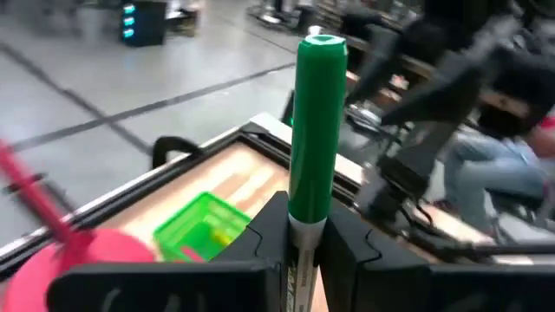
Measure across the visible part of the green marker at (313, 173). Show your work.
Actual size ≈ 1.1 cm
Edge pixels: (290, 172), (333, 175)
Size in pixels = √((333 − 290)² + (175 − 172)²) = 43 px
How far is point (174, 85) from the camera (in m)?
2.72
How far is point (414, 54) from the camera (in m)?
0.25
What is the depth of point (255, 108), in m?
2.83
